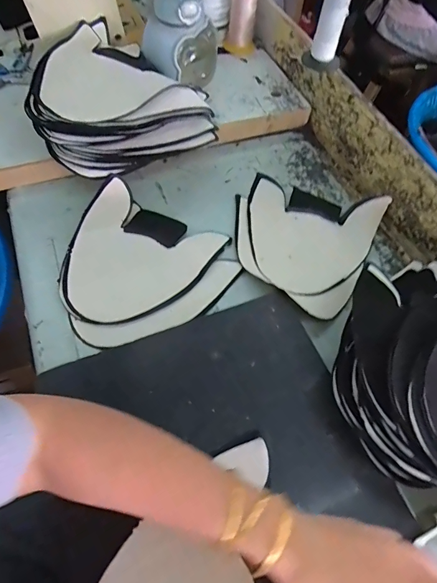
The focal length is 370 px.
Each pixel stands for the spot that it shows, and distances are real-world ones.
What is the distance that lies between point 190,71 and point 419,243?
0.445 m

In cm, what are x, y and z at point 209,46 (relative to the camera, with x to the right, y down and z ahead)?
(-1.5, -40.7, 62.2)

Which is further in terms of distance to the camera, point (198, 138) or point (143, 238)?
point (198, 138)

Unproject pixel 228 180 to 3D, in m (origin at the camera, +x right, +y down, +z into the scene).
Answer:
(0.017, -0.180, 0.611)

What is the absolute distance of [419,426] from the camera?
0.315m

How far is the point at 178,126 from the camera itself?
1.764ft

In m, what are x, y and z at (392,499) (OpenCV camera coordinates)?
(0.165, 0.196, 0.354)

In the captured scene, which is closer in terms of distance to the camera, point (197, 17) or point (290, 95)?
point (197, 17)

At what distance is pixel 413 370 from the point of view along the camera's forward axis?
1.127ft

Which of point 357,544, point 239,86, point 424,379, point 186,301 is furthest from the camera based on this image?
point 239,86

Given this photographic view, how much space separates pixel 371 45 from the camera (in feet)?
4.924

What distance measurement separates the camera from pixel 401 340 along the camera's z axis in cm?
37.1

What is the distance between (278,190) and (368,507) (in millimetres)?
448

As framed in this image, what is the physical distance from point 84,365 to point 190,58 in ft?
1.628

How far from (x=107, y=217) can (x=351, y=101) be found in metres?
0.408

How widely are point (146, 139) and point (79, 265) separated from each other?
0.653 feet

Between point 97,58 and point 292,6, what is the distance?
184.5cm

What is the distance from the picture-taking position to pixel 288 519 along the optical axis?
0.268m

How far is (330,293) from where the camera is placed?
50.8cm

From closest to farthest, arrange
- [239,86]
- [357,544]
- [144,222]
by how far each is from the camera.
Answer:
[357,544], [144,222], [239,86]

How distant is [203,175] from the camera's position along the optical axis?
61.4 cm

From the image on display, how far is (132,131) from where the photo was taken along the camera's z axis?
0.511 metres
